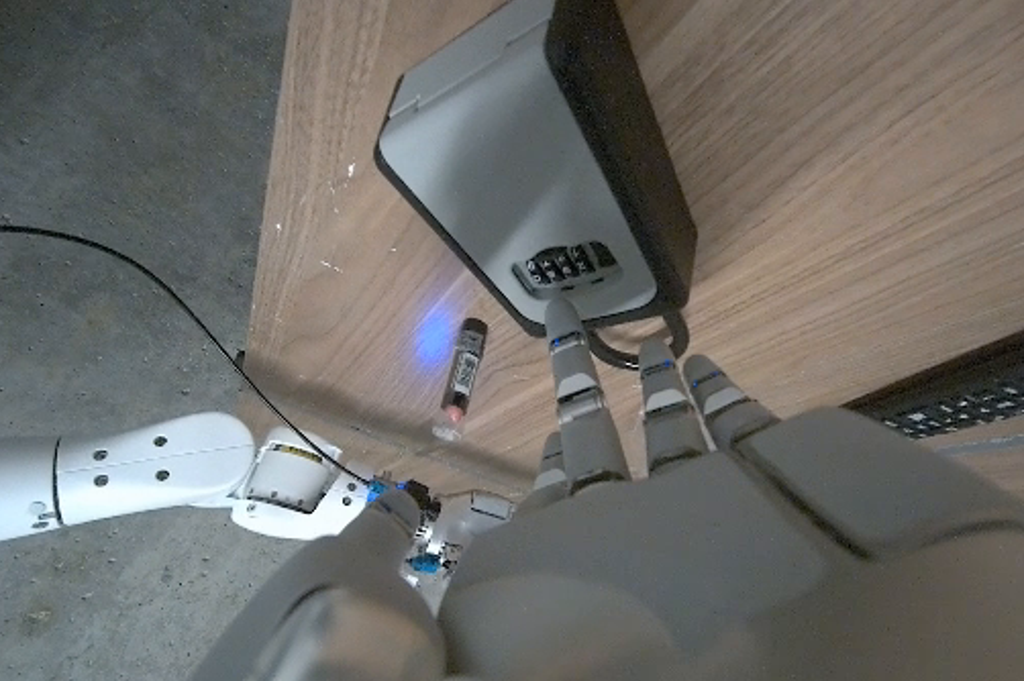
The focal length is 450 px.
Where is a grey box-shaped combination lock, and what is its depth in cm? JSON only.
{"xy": [523, 155], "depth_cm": 15.2}
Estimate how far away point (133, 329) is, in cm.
66.4
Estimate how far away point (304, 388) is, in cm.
48.4
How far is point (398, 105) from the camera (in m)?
0.165
